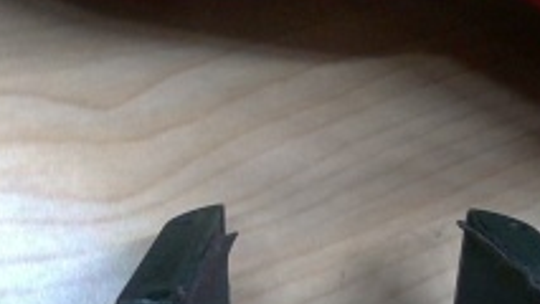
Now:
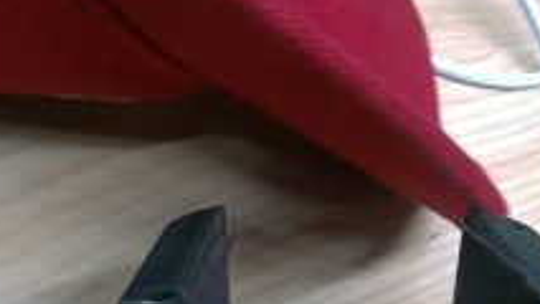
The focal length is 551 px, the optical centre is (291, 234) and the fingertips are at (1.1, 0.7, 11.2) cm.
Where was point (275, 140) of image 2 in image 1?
[483, 56]
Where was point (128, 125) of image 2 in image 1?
[330, 35]
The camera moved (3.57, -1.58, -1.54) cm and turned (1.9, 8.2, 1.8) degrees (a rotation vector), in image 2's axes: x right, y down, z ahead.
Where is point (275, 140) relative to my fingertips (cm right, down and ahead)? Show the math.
Match in image 1: (483, 56)
Lens distortion: small
Without the rotation = (483, 56) rotated by (-1.9, -8.2, -1.8) degrees = (392, 78)
Parallax in x = 392 - 275 = 117 px
Pixels from centre = 392 - 291 = 101 px
Depth = (focal length * move right - pixels from centre * move ahead) / parallax = (551 * 3.57 - 101 * (-1.54)) / 117 = (1967.07 - (-155.54)) / 117 = 2122.61 / 117 = 18.1 cm
Right of the camera = (x - centre x) * depth / focal length = (275 - 291) * 18.1 / 551 = -0.5 cm
Down from the camera = (y - centre y) * depth / focal length = (140 - 234) * 18.1 / 551 = -3.1 cm
Offset = (right, down, depth) - fingertips = (-0.5, -3.1, 18.1) - (1.1, 0.7, 11.2) = (-1.6, -3.8, 6.9) cm
If I closed now, would that point be between the fingertips? no
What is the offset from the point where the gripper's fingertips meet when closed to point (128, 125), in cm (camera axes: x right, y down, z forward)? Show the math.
Match in image 1: (330, 35)
Lens distortion: small
Without the rotation = (330, 35) rotated by (-1.9, -8.2, -1.8) degrees = (245, 55)
Parallax in x = 245 - 128 = 117 px
Pixels from centre = 245 - 291 = -46 px
Depth = (focal length * move right - pixels from centre * move ahead) / parallax = (551 * 3.57 - (-46) * (-1.54)) / 117 = (1967.07 - 70.84) / 117 = 1896.23 / 117 = 16.2 cm
Right of the camera = (x - centre x) * depth / focal length = (128 - 291) * 16.2 / 551 = -4.8 cm
Down from the camera = (y - centre y) * depth / focal length = (125 - 234) * 16.2 / 551 = -3.2 cm
Offset = (right, down, depth) - fingertips = (-4.8, -3.2, 16.2) - (1.1, 0.7, 11.2) = (-5.9, -3.9, 5.0) cm
If I closed now, would that point be between the fingertips? no
